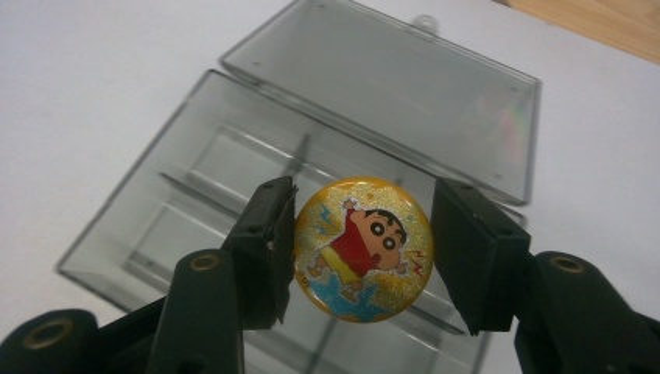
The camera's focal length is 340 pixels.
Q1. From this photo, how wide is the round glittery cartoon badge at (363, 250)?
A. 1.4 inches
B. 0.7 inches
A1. A

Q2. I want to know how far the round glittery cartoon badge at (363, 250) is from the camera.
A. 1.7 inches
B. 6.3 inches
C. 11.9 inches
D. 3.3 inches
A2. D

